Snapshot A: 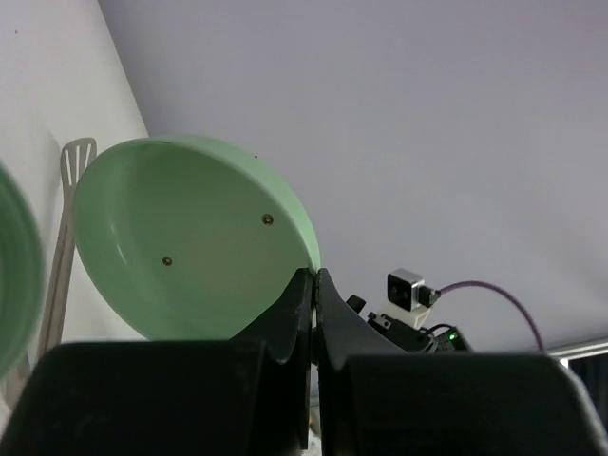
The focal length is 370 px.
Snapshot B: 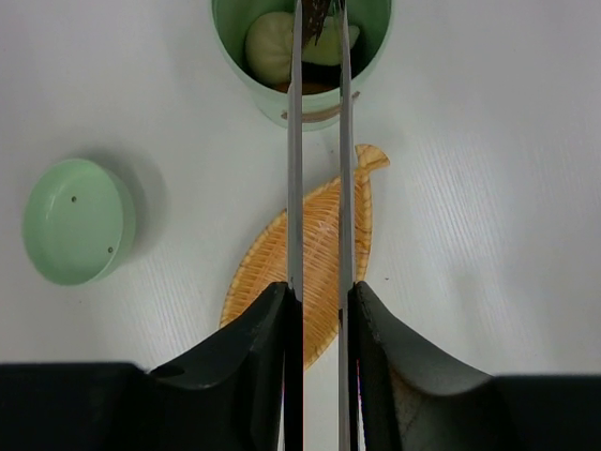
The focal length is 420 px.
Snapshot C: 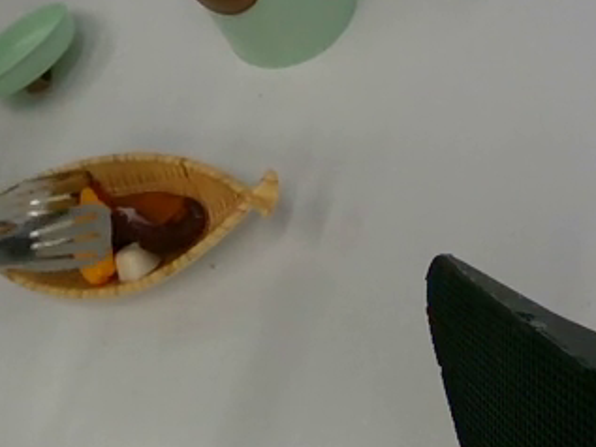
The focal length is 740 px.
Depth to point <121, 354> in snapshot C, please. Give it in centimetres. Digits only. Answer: 48.5
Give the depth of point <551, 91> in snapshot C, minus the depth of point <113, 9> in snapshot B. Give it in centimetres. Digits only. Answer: 6.5
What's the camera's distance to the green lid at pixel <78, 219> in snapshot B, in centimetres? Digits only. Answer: 40.1
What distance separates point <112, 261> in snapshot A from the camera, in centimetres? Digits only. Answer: 17.6
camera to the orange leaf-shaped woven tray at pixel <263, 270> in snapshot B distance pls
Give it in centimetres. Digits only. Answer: 39.5
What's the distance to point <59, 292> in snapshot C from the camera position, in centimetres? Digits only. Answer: 48.8
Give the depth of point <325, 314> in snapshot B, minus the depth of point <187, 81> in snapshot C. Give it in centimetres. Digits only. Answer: -17.3
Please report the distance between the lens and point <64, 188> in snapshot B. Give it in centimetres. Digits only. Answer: 39.7
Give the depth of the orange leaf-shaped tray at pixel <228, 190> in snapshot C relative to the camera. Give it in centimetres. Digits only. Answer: 45.6
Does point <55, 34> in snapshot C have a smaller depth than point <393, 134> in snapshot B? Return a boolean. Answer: False
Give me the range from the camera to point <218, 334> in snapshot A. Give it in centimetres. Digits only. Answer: 18.5
